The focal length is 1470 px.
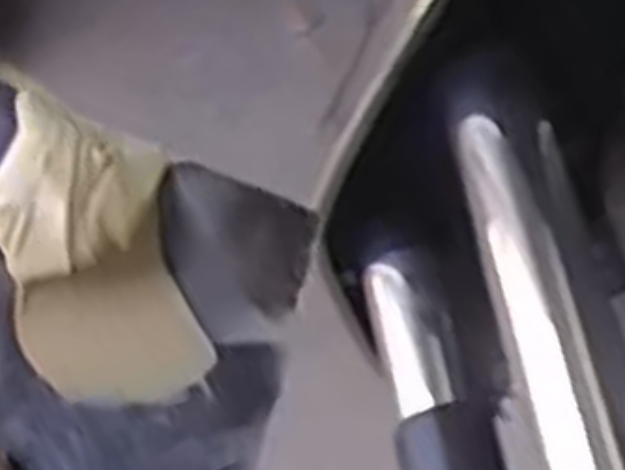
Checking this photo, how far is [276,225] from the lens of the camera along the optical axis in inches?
11.37

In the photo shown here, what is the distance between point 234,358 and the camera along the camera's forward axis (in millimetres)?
303

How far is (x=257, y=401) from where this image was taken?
30.5 cm

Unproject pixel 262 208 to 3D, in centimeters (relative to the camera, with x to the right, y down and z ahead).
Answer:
(-1.0, -0.5, 28.9)

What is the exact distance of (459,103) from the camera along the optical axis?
0.719m

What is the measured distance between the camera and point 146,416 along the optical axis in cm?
31.2

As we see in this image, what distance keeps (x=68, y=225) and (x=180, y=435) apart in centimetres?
5.5

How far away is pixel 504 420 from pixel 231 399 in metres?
0.454

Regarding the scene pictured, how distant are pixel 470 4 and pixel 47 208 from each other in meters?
0.607

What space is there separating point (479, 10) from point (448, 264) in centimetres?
17.8

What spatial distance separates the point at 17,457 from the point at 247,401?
53 mm

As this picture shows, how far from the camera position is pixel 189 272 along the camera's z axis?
0.296 metres

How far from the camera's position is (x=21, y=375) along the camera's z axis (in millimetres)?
312

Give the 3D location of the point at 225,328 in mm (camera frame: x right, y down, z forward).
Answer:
(-17, 19, 300)

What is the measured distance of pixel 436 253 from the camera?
77.7 centimetres

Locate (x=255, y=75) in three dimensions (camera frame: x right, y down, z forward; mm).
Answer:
(-70, -198, 1854)

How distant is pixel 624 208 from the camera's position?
834 millimetres
